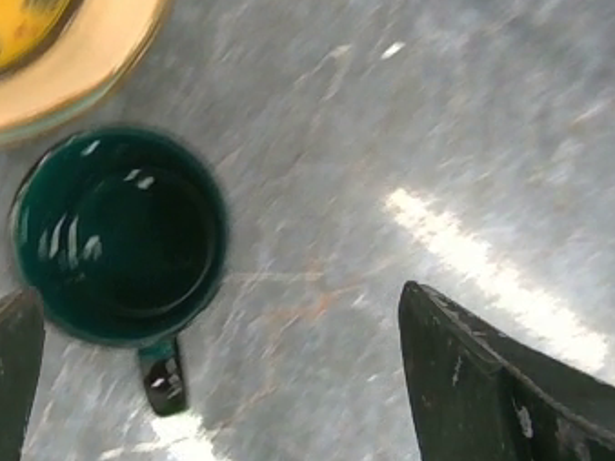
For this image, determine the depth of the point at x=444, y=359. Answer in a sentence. I'd say 12.1 cm.
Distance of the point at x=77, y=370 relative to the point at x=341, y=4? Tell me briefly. Roughly 23.2 cm.
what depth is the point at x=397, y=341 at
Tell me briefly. 36.9 cm, roughly.
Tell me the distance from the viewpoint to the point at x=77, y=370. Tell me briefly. 35.0 cm.
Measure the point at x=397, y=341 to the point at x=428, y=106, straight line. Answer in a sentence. I get 12.2 cm.
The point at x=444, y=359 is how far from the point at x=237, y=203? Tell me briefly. Best guess: 25.2 cm.
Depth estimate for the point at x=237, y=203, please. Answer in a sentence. I'd estimate 36.3 cm.
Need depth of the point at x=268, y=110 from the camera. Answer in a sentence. The camera is 36.8 cm from the point at x=268, y=110.
